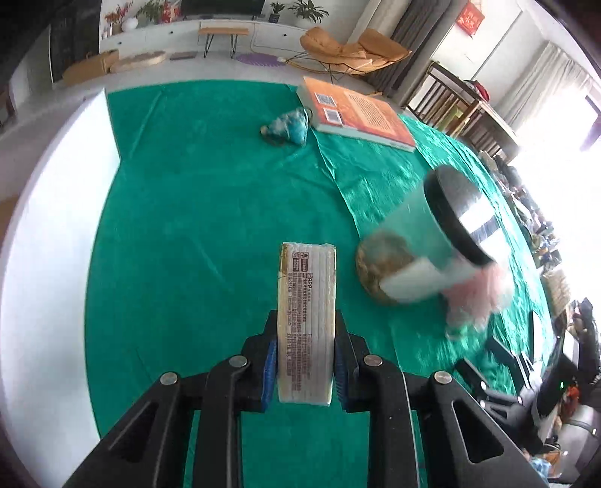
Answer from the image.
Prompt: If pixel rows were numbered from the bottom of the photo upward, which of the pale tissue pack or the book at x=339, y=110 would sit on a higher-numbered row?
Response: the book

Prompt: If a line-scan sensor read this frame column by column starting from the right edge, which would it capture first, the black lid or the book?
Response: the black lid

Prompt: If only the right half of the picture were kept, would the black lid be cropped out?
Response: no

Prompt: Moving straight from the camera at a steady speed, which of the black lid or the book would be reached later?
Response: the book

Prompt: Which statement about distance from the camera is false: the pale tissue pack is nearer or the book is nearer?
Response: the book is nearer

